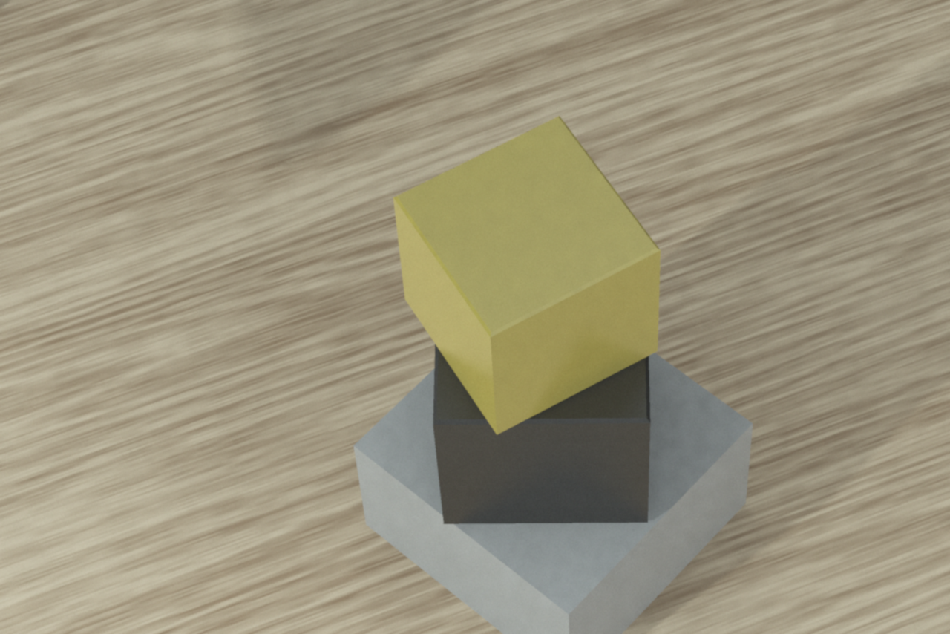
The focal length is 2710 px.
[request] depth of the spot at pixel (323, 93) relative to the cube at (529, 273), how much more
Answer in meters.
[reply] Roughly 0.171 meters.
[request] How much distance separates the camera from the spot at pixel (601, 165) (meters)?
[reply] Roughly 0.665 meters.
[request] What distance is there between the spot at pixel (323, 93) and the cube at (529, 273) (meters)?
[reply] Roughly 0.184 meters.
[request] what depth is the spot at pixel (447, 480) at
Answer in meters.
[reply] Roughly 0.556 meters.
[request] How far is the spot at pixel (409, 396) from me, looking through this camera (meters)?
[reply] Roughly 0.589 meters.
[request] If I'm looking through this camera, how far away is the spot at pixel (657, 384) (meters)?
[reply] Roughly 0.589 meters.
[request] Compare the depth of the spot at pixel (542, 553) and the spot at pixel (608, 174). Which is farther?
[reply] The spot at pixel (608, 174).
